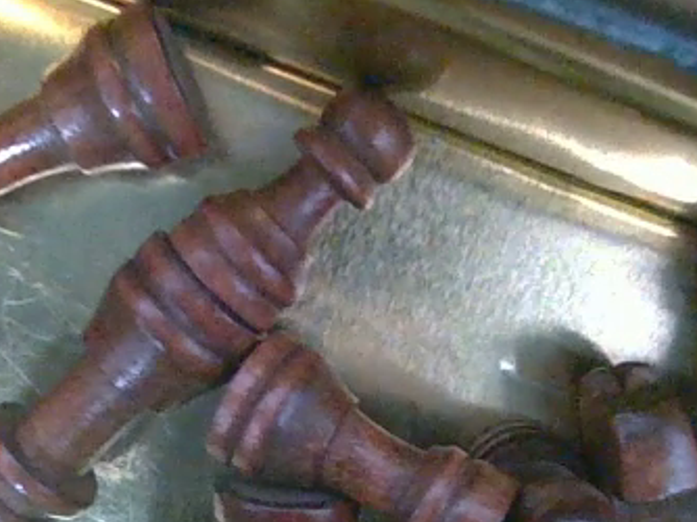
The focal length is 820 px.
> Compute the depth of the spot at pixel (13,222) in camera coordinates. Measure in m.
It's roughly 0.099 m from the lens.
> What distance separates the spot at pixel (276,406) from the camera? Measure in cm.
Its depth is about 8.5 cm.
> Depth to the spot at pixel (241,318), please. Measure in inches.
About 3.5 in.
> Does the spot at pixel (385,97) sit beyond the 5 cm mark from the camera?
yes
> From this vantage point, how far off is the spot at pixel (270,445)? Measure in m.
Maybe 0.085 m.
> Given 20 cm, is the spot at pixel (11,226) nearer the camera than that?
yes
